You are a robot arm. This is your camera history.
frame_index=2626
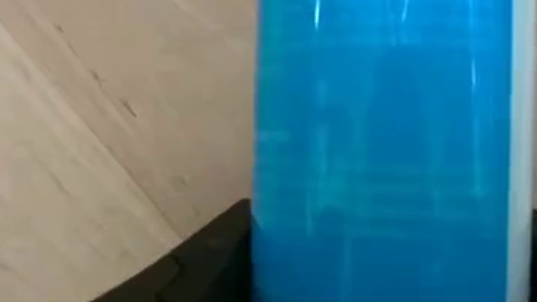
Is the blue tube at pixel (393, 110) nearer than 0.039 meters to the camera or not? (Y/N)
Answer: N.
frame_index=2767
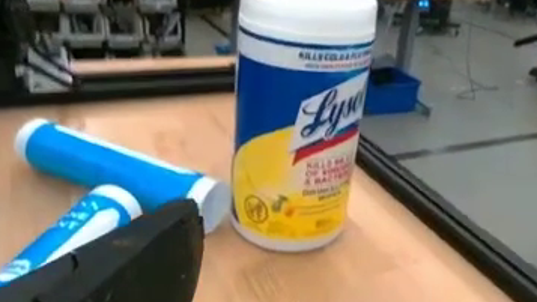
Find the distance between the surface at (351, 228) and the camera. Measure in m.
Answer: 0.446 meters.
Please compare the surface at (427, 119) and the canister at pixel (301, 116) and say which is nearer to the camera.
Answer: The canister at pixel (301, 116).
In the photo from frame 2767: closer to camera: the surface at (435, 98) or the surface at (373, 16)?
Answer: The surface at (373, 16).
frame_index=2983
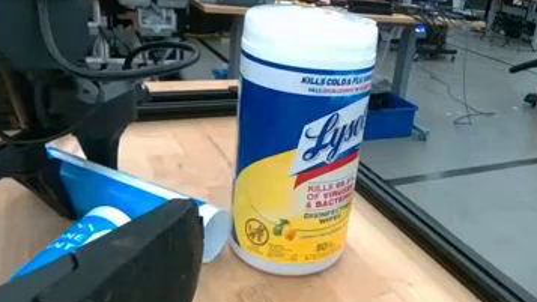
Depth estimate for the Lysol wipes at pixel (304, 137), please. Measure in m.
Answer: 0.357 meters.
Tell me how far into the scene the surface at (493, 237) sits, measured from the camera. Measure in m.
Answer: 1.944 meters.
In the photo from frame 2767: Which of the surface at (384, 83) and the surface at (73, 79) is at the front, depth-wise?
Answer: The surface at (73, 79).
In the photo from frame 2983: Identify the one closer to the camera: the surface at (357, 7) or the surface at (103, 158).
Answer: The surface at (103, 158).
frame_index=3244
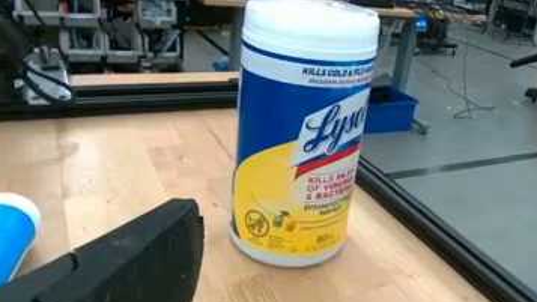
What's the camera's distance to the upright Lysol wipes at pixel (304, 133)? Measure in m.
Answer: 0.356 meters.
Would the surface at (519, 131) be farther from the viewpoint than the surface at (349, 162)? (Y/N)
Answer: Y.
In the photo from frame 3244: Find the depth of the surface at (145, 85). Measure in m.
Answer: 0.761 meters.
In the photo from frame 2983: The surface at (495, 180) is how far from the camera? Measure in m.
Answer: 2.451 meters.
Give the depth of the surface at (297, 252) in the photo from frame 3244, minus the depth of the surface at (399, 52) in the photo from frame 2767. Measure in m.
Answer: -2.715 meters.
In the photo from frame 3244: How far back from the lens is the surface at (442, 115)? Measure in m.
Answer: 3.230 meters.
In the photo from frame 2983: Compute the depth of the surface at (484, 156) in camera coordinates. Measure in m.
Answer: 2.735 meters.
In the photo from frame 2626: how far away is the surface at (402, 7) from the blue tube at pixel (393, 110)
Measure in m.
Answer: 0.015 meters.
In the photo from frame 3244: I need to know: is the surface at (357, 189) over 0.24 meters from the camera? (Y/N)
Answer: Y.
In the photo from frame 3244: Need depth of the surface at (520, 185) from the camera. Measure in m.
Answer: 2.353 meters.
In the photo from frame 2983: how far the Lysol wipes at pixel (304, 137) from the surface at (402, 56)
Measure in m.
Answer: 2.923 meters.
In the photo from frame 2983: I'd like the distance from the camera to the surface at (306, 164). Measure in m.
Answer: 0.366 meters.
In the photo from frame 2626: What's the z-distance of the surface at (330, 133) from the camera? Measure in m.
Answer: 0.070 meters.
